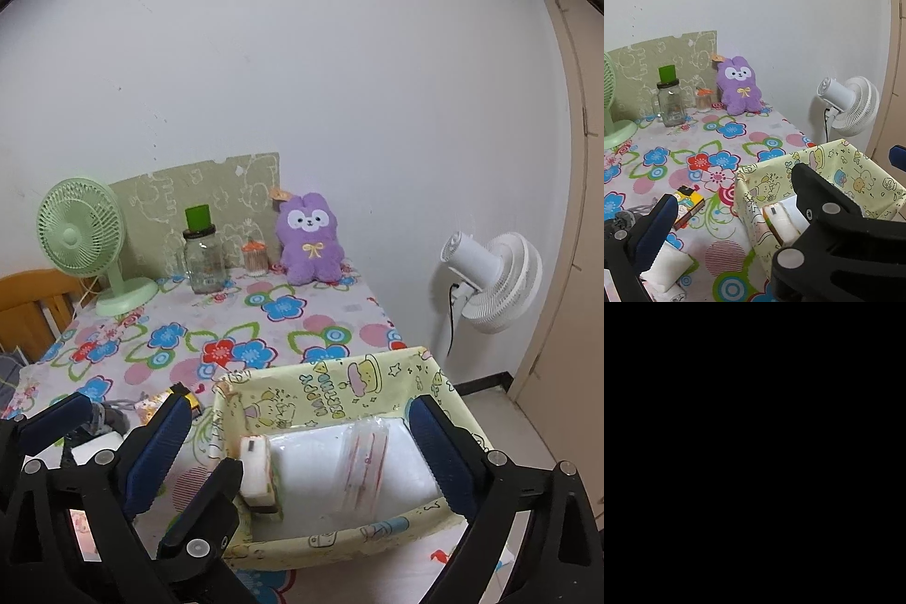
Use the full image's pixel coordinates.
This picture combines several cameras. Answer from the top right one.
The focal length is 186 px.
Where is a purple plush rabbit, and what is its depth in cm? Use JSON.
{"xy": [739, 87], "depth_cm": 58.5}
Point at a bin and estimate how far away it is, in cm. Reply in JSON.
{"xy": [863, 168], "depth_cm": 24.6}
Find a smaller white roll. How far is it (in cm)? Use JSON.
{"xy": [673, 295], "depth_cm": 15.5}
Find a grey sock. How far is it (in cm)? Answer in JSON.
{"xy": [622, 219], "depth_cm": 20.7}
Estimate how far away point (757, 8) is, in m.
0.568
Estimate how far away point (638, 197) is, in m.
0.311
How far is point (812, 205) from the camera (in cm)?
7.8
